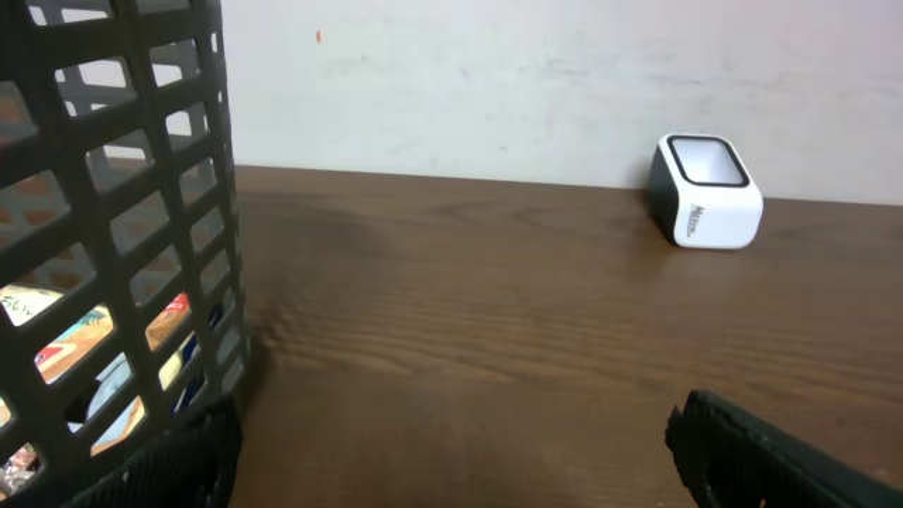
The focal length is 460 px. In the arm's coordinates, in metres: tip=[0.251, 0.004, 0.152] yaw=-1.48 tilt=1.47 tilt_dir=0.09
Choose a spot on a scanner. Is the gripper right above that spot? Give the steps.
Scanner: at (704, 191)
Going straight down, the gripper lands: below the picture
Offset right in the picture ≈ 0.252 m
Offset up in the picture ≈ 0.354 m
Picture right, in the arm's axes = (cos(yaw), sin(yaw)) = (cos(-1.48), sin(-1.48)) = (0.091, -0.996)
Picture up, in the arm's axes = (-sin(yaw), cos(yaw)) = (0.996, 0.091)
Move = offset right · picture right + offset up · picture up = 0.252 · (0.091, -0.996) + 0.354 · (0.996, 0.091) = (0.376, -0.219) m
New position = tip + move = (0.251, 0.004) + (0.376, -0.219) = (0.627, -0.215) m
Length of the move = √(0.376² + (-0.219)²) = 0.435 m
Lined up (within 0.02 m)? 0.435 ≥ 0.02, so no
